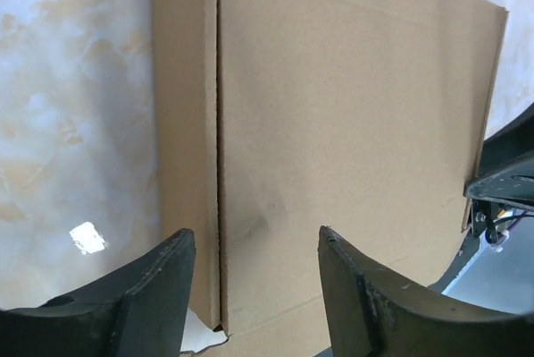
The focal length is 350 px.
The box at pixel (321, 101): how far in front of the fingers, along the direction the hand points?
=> Roughly 7.1 centimetres.
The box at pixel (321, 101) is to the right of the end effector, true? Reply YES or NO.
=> YES.
